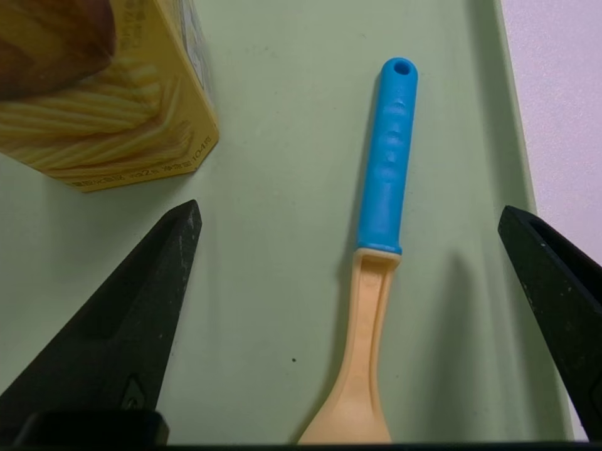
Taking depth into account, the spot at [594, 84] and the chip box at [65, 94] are 18.7 centimeters apart.
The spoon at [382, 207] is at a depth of 13.0 centimeters.
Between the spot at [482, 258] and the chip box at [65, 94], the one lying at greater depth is the spot at [482, 258].
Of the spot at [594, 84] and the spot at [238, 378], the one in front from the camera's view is the spot at [238, 378].
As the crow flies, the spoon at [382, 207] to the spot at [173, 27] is 7.8 centimeters.
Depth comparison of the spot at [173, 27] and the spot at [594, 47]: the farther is the spot at [594, 47].
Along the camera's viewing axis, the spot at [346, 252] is 14.2 centimeters out.
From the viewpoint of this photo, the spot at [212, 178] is 14.6 centimeters away.
